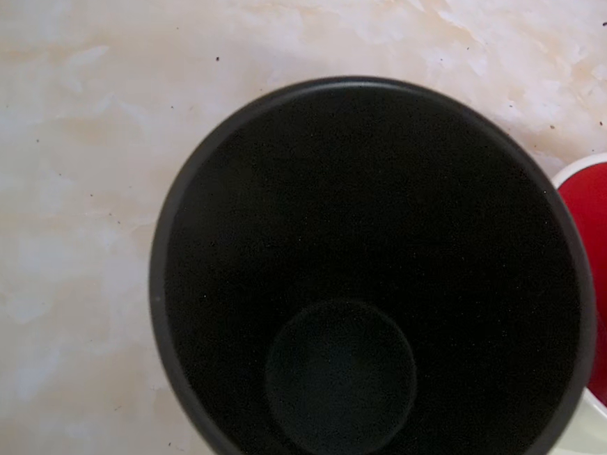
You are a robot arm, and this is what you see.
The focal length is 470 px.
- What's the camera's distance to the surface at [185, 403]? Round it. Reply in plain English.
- It's about 8 centimeters away.
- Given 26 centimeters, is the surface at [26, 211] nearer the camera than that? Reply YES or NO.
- YES
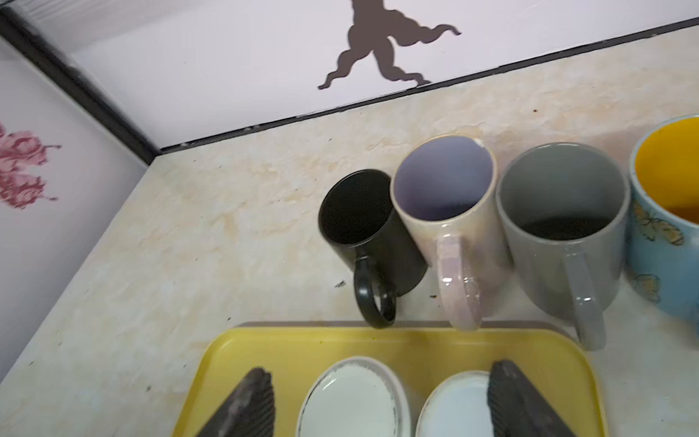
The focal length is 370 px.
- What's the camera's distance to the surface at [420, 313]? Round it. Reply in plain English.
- It's about 37 centimeters away.
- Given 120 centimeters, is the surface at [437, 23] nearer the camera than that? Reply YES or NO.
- YES
